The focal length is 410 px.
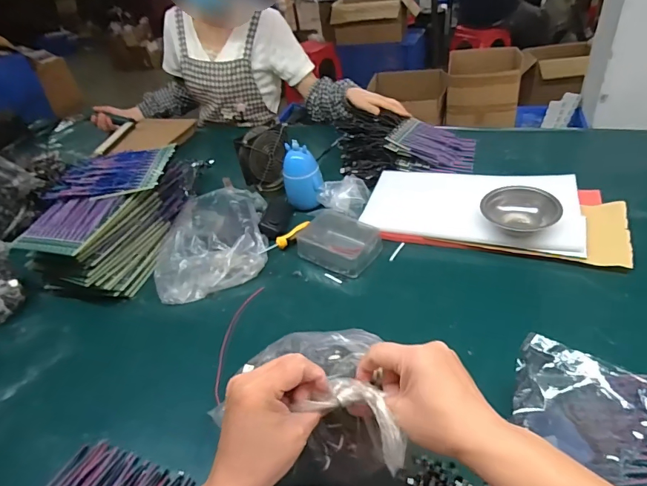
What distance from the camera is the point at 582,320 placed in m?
0.63

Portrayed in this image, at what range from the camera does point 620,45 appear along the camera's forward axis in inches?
75.50

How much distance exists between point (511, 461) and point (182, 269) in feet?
2.04

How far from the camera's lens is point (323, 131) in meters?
1.34

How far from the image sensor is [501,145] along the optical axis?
3.238 ft

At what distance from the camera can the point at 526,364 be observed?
45.6cm

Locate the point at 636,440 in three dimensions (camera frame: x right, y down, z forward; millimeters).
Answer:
(303, 191, 388)

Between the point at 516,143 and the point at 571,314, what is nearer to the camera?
the point at 571,314

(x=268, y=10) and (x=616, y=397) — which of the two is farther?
(x=268, y=10)

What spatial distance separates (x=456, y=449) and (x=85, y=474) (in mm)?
456

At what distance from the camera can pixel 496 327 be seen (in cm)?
68.4

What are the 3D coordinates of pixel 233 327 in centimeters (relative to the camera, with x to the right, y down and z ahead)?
(-14.8, 13.9, 69.3)

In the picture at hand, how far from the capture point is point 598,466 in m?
0.40

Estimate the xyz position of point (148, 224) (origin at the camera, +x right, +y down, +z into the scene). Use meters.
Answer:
(-0.358, -0.039, 0.866)

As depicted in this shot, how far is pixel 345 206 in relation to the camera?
0.84 meters

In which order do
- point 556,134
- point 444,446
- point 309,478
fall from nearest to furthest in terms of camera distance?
1. point 444,446
2. point 309,478
3. point 556,134

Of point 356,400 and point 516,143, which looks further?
point 516,143

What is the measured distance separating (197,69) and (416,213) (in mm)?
896

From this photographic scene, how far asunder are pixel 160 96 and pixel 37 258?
0.96m

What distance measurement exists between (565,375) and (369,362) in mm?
233

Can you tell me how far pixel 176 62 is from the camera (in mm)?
1405

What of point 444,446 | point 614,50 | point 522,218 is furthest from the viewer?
point 614,50

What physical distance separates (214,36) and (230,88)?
150 millimetres
